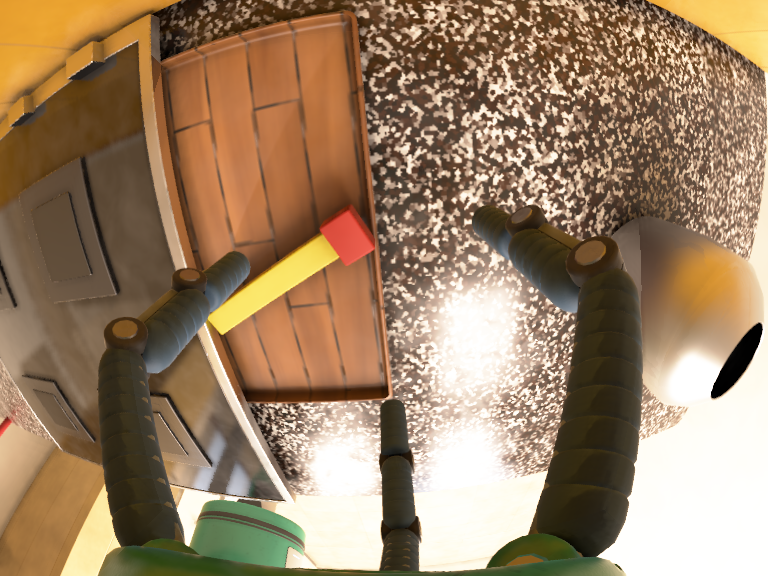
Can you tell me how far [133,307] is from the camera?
0.266 meters

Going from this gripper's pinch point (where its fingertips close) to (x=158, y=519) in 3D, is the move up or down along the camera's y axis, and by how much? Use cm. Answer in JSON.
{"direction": "down", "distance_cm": 3.4}

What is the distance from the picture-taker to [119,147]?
199 mm

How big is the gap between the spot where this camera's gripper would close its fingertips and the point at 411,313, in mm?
147

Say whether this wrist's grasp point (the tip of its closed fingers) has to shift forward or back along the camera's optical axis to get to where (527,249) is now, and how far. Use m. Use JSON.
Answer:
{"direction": "back", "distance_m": 0.073}

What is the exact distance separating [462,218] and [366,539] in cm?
322.5

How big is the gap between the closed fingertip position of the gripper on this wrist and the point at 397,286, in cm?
13.2

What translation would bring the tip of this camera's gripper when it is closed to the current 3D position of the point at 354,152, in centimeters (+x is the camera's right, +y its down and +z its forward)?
(-1.6, -11.6, 7.5)

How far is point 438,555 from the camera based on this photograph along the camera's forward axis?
8.920 ft

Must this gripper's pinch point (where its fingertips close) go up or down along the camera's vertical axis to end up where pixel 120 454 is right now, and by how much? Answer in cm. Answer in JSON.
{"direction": "down", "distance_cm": 2.6}

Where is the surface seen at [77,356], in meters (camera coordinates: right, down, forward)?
(-0.414, 0.093, 0.298)

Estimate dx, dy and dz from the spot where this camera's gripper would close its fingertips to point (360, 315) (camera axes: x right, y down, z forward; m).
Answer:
(-0.015, 0.016, 0.139)

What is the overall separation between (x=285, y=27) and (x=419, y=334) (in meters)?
0.299

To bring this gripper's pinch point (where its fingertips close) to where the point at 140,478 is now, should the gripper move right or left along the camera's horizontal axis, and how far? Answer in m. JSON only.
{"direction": "left", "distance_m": 0.043}

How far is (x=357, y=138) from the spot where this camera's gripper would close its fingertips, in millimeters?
146

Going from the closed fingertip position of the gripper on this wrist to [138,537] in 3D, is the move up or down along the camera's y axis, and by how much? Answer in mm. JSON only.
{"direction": "down", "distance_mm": 36}

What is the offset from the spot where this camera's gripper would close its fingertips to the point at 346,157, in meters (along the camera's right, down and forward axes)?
(-0.023, -0.113, 0.077)

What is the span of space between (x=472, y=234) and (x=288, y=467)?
1.343ft

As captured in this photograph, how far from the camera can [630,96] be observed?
0.699 feet

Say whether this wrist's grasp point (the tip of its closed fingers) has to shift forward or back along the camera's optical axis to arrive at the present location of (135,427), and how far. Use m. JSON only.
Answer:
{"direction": "back", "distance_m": 0.112}
